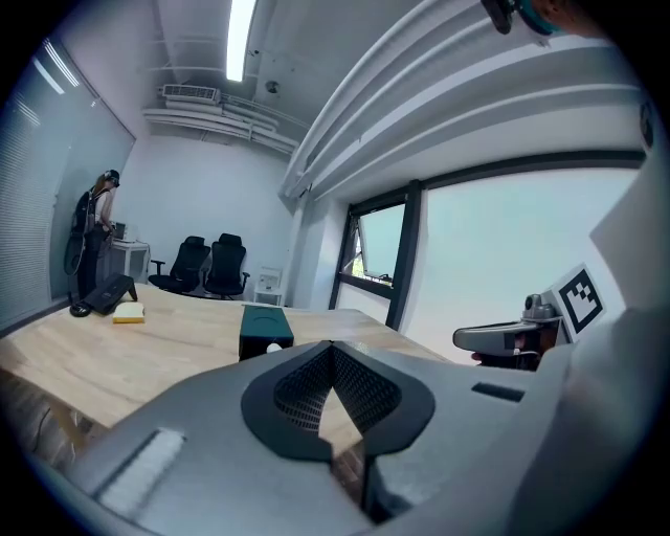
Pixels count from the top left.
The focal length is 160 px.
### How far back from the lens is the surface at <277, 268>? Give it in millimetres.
2736mm.

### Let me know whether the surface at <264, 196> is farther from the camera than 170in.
Nope.

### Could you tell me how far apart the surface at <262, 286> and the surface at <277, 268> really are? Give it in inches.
22.2in.

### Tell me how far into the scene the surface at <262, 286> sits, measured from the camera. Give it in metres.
2.241m.

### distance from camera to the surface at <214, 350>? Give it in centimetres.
35.1cm.

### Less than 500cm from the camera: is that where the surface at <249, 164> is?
Yep.

